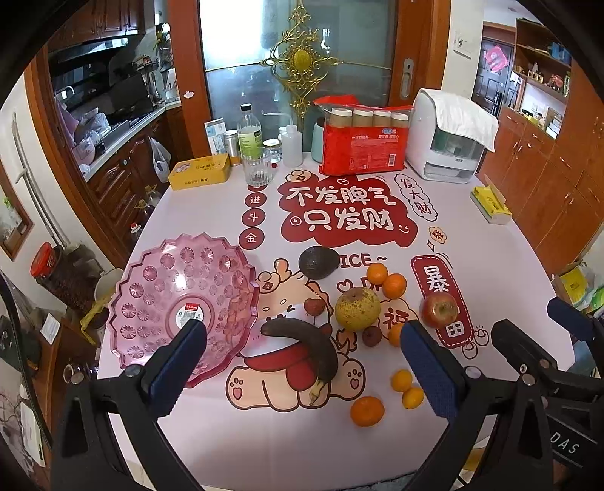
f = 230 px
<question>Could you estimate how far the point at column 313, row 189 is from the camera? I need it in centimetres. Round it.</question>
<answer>59 cm</answer>
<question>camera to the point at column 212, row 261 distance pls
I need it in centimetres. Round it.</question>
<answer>39 cm</answer>
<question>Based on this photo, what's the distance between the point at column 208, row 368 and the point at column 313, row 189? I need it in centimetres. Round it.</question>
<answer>49 cm</answer>
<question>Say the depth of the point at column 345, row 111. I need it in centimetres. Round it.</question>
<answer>50 cm</answer>
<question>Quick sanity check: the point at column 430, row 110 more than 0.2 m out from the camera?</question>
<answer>Yep</answer>
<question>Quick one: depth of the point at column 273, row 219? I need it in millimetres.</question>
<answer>518 mm</answer>
